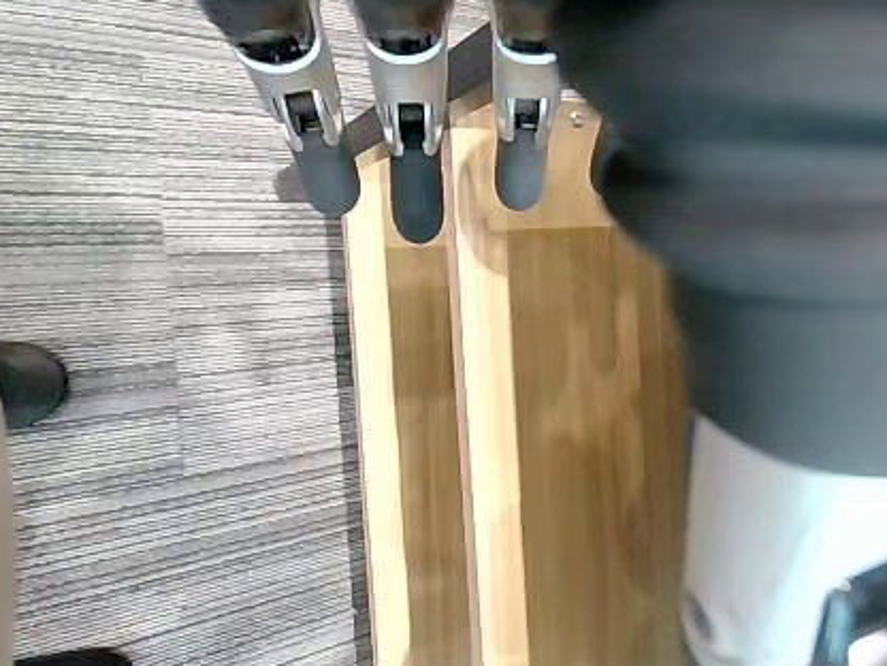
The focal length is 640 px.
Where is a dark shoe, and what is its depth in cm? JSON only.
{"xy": [30, 376], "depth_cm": 43.1}
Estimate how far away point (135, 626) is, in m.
0.502
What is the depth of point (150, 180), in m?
0.502
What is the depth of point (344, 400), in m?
0.580
